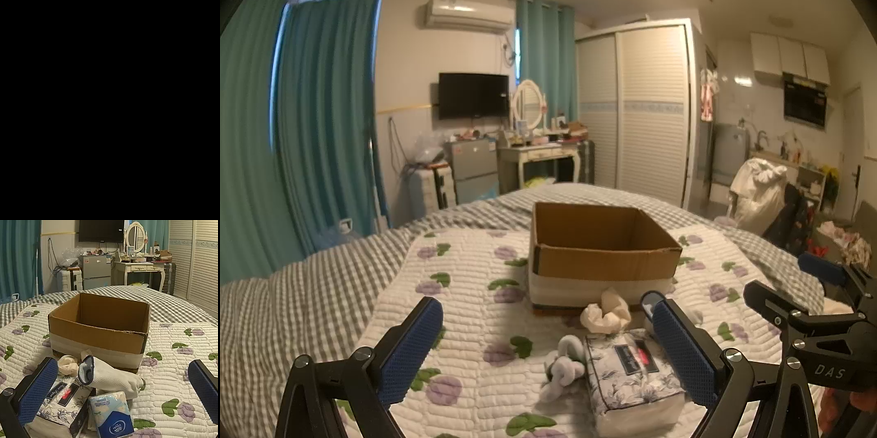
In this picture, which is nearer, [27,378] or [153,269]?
[27,378]

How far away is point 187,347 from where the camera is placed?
0.412 meters

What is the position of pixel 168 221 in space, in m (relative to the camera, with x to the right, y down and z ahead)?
(1.095, -2.018, 2.297)

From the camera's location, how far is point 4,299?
1.880 metres

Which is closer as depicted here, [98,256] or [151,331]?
[151,331]

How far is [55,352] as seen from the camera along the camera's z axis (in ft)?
1.230

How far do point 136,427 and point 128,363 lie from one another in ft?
0.468

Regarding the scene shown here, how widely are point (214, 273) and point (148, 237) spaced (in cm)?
127.4

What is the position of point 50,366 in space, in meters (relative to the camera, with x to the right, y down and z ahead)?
(-0.039, 0.025, 0.098)

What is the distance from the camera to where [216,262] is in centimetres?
173.7

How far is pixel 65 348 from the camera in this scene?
347 millimetres

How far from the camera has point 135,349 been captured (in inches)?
12.25

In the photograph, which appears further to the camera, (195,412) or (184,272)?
(184,272)

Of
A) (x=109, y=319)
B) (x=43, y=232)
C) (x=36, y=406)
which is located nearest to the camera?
(x=36, y=406)

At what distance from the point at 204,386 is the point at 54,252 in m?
2.326

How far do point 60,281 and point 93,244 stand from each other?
778 millimetres

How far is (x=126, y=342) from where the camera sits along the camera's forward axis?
12.05 inches

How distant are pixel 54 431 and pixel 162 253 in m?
2.656

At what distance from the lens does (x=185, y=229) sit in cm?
206.7

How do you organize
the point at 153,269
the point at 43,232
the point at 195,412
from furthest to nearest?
the point at 153,269 > the point at 43,232 > the point at 195,412

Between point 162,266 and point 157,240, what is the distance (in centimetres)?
62.7

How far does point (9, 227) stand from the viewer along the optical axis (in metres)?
1.501

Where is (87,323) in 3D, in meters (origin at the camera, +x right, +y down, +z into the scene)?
(-0.070, -0.017, 0.509)
